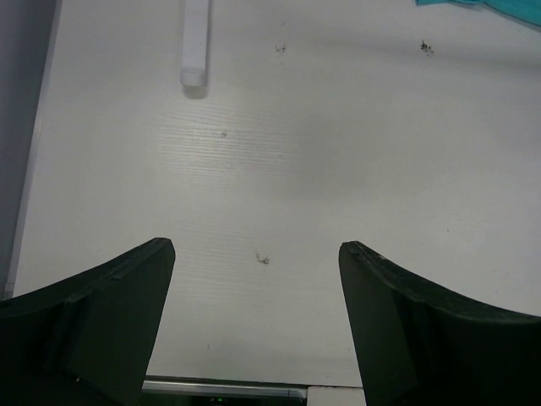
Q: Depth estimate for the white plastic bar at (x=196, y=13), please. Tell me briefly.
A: Depth: 40.3cm.
